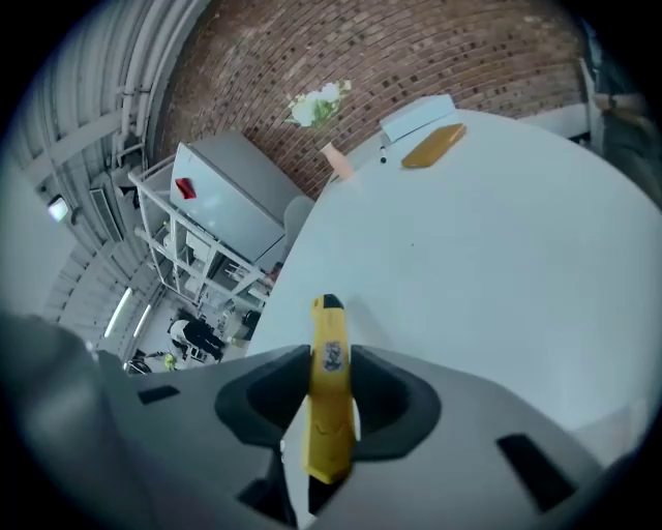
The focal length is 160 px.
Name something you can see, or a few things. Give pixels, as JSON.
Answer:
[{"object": "knife", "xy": [328, 330]}]

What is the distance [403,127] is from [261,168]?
98.8 centimetres

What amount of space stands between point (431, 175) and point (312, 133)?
3.854ft

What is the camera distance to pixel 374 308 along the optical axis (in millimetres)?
152

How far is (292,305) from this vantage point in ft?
0.876

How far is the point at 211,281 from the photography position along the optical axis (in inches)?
66.66

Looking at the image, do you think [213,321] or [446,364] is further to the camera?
[213,321]

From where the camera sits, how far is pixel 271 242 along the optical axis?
40.99 inches

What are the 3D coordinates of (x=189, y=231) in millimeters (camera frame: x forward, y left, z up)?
(1043, 1214, 305)

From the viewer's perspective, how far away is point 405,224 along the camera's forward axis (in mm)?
190

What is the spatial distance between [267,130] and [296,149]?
0.933ft

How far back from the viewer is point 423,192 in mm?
199

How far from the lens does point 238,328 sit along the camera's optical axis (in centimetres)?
193.6

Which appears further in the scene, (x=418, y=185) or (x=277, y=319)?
(x=277, y=319)

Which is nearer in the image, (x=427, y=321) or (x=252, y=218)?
(x=427, y=321)

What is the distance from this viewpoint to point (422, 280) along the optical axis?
13.3 cm

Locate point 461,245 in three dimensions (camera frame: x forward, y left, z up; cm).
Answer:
(12.1, -12.0, 2.0)

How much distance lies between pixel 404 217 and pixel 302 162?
1281mm
